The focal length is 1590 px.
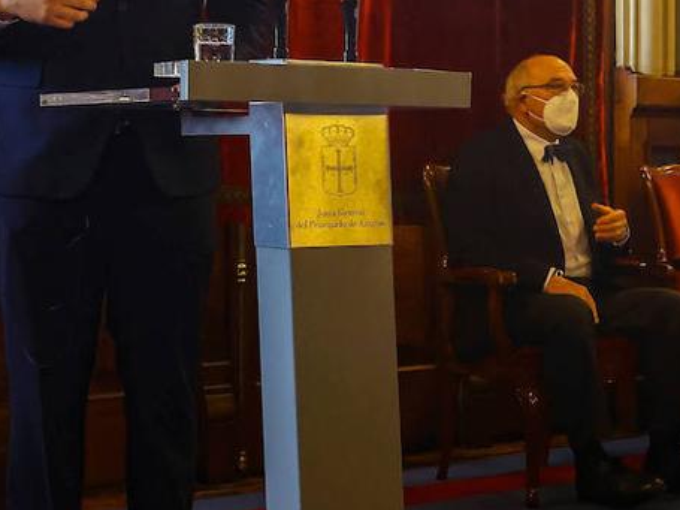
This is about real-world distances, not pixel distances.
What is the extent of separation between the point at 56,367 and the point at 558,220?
1.94 meters

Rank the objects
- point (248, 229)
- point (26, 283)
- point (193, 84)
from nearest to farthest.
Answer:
point (193, 84), point (26, 283), point (248, 229)

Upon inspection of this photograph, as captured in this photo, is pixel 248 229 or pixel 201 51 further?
pixel 248 229

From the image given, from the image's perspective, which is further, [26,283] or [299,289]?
[26,283]

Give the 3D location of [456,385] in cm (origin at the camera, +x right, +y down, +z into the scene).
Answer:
(35, 39, 473)

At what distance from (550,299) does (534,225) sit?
0.97 ft

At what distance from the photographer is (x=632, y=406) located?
5168 millimetres

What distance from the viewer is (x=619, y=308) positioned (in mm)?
4192

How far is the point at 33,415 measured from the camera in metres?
2.79

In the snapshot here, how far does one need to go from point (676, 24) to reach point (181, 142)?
3009 mm

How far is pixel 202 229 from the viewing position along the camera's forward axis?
2860mm

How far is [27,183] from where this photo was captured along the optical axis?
2718mm

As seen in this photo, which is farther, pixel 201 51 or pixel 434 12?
pixel 434 12

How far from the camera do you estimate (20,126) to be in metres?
2.73

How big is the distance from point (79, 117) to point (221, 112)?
0.45 metres

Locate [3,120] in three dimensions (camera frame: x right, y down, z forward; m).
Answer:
(-0.57, -0.23, 2.76)

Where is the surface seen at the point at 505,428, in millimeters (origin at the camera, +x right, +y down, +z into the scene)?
(519, 542, 4965)

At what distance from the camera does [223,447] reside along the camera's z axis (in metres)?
4.32

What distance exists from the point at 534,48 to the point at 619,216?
681mm

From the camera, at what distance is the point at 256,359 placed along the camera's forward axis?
14.1 feet

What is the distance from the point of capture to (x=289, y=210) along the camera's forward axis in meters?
2.20

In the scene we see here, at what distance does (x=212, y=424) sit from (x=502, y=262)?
2.91 feet

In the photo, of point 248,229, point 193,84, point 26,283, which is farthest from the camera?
point 248,229
